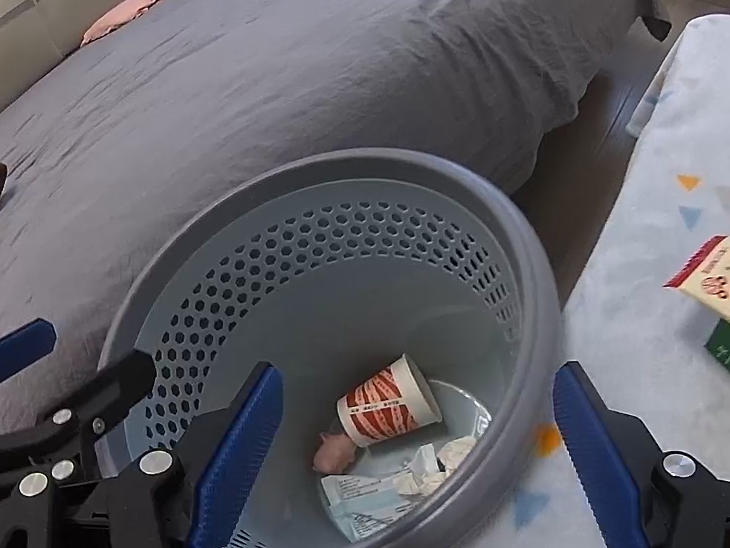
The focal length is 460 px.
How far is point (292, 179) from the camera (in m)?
0.306
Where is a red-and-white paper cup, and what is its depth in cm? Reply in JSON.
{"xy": [397, 402], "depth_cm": 39.0}
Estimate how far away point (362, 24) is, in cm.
43.7
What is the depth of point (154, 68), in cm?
58.2
